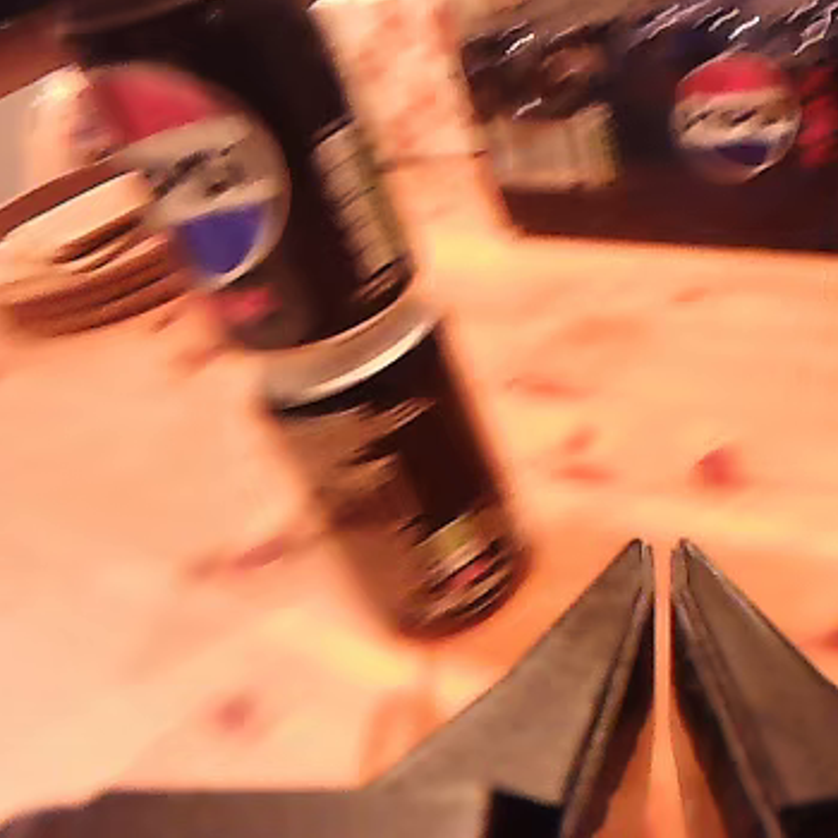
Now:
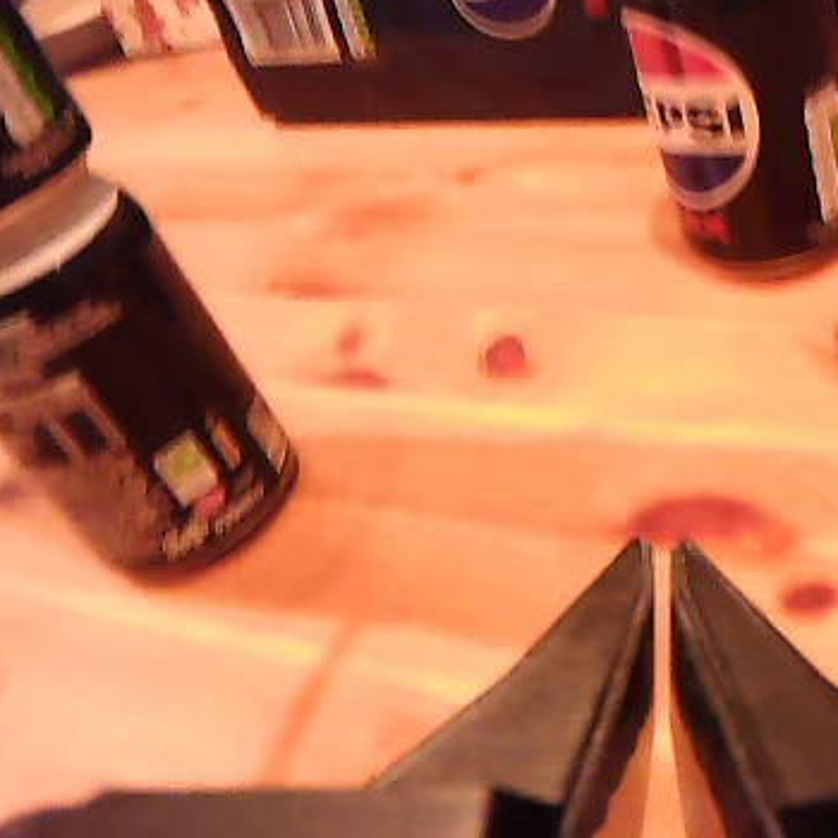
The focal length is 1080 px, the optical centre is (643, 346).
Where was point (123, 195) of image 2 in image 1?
[436, 314]
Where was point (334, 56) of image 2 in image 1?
[578, 181]
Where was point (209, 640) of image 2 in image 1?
[459, 695]
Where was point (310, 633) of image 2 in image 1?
hidden
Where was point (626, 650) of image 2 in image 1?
on the gripper
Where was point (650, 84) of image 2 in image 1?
out of view
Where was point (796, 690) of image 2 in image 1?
on the gripper
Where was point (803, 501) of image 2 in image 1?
out of view
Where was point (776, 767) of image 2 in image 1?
on the gripper
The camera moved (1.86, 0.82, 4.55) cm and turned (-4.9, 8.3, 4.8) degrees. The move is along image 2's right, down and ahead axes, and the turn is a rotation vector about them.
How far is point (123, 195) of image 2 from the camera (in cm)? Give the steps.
In image 1: (436, 314)
Lens distortion: small
Without the rotation = (436, 314) rotated by (4.9, -8.3, -4.8) degrees = (260, 243)
Shift in x = 260 - 123 = 137 px
Pixels from centre = 260 - 643 = -383 px
Depth = (focal length × move right - pixels from centre × move ahead) / shift = (1080 × 1.86 - (-383) × 4.55) / 137 = (2008.8 - (-1742.65)) / 137 = 3751.45 / 137 = 27.4 cm
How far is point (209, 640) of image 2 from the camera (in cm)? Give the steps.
In image 1: (459, 695)
Lens distortion: small
Without the rotation = (459, 695) rotated by (4.9, -8.3, -4.8) degrees = (326, 626)
Shift in x = 326 - 209 = 117 px
Pixels from centre = 326 - 643 = -317 px
Depth = (focal length × move right - pixels from centre × move ahead) / shift = (1080 × 1.86 - (-317) × 4.55) / 117 = (2008.8 - (-1442.35)) / 117 = 3451.15 / 117 = 29.5 cm
